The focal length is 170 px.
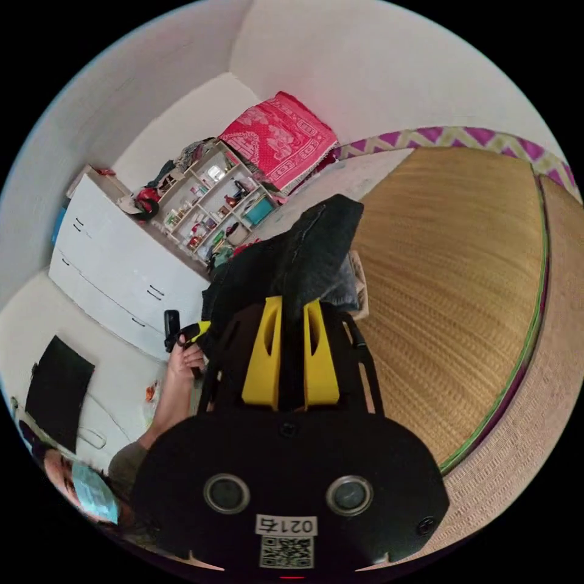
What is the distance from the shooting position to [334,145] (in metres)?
1.369

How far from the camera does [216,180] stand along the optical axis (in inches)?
61.69

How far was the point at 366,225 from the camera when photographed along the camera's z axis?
65.3 centimetres

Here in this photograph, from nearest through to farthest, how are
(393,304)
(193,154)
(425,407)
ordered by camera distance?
(425,407) → (393,304) → (193,154)

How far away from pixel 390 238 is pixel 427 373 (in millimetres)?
449

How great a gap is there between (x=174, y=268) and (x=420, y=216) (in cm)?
184.3

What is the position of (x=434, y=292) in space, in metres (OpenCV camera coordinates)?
(0.347, -0.009, 0.344)

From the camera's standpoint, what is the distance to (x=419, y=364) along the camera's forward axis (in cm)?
28.8

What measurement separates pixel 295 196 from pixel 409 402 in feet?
6.133

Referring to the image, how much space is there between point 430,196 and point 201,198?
1.996m

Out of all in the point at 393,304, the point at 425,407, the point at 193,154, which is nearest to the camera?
the point at 425,407

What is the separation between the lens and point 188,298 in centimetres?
156.7

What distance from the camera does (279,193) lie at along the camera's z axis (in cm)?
162.1

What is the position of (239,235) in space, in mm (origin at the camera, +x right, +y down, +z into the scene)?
(-652, -731, 1922)

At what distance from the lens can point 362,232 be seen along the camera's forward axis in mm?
647

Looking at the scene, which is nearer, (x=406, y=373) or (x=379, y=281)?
(x=406, y=373)

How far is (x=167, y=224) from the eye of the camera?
5.111 ft

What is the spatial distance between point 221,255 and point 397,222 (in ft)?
5.660

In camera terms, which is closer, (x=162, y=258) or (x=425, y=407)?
(x=425, y=407)

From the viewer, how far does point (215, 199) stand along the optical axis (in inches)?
66.43

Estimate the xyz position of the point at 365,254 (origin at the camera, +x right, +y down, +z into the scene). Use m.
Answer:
(0.253, -0.148, 0.570)

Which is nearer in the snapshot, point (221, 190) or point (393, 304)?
point (393, 304)

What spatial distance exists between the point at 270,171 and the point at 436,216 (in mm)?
1548
